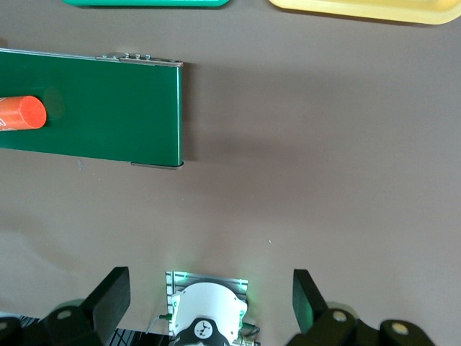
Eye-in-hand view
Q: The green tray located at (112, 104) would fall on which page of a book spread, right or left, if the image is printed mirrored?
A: right
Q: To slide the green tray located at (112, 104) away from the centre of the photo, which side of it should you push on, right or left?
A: right
